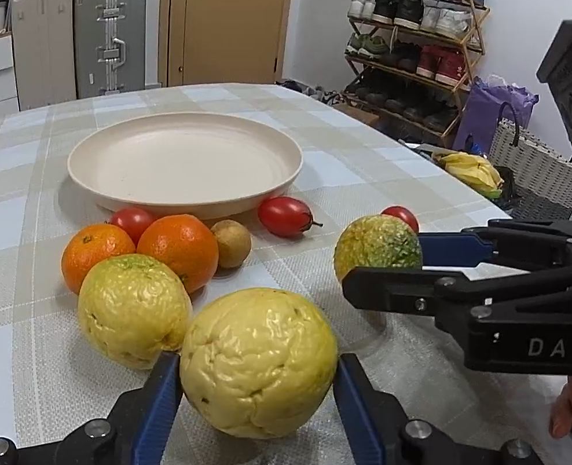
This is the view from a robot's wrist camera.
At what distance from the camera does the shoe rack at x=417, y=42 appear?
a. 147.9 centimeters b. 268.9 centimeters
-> a.
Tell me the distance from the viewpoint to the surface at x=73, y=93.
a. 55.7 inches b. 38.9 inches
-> a.
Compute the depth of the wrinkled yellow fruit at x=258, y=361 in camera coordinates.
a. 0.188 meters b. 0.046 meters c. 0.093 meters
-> c.
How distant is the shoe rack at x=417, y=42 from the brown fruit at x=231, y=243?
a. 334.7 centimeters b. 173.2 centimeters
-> b.
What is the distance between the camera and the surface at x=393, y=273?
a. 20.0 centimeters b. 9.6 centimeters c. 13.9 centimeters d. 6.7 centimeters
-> c.
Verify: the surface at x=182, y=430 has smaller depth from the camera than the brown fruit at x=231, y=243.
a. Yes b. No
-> a.
